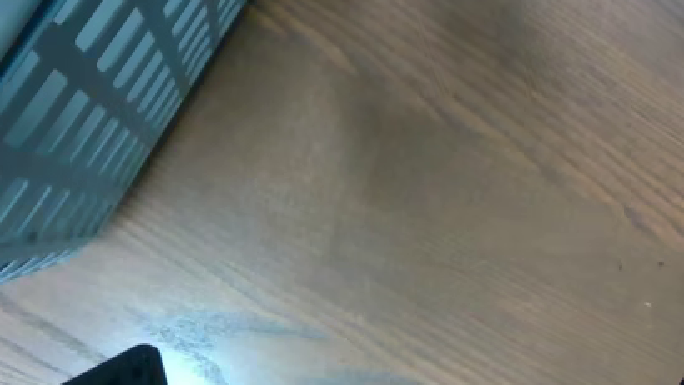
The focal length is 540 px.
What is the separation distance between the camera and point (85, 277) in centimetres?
38.8

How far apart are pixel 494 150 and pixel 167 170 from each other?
242 millimetres

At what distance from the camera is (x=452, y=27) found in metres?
0.428

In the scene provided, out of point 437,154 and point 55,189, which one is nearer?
point 55,189

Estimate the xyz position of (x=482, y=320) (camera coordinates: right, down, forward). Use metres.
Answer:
(0.107, 0.097, 0.401)

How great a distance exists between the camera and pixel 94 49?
0.198 m

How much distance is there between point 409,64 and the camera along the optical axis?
0.422 m

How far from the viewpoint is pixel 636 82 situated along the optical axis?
1.424ft

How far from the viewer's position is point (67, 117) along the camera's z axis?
0.210 meters

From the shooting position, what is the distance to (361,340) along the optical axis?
394mm

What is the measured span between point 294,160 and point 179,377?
167mm

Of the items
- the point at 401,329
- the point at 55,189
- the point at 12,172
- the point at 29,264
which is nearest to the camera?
the point at 12,172

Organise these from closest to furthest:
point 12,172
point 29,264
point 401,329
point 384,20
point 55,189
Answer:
point 12,172 → point 55,189 → point 29,264 → point 401,329 → point 384,20

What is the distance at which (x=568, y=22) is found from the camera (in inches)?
17.18

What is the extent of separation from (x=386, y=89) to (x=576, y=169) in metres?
0.168

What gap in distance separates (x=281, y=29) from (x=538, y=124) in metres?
0.215

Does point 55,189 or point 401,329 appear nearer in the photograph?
point 55,189

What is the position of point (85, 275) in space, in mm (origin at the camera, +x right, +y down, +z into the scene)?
(-168, 55, 388)

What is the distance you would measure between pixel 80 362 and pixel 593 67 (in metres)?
0.442

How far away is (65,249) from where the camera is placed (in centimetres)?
31.5

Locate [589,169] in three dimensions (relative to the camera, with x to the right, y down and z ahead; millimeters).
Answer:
(203, -19, 422)

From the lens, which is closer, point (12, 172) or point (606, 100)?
point (12, 172)

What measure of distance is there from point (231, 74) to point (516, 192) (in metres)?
0.234
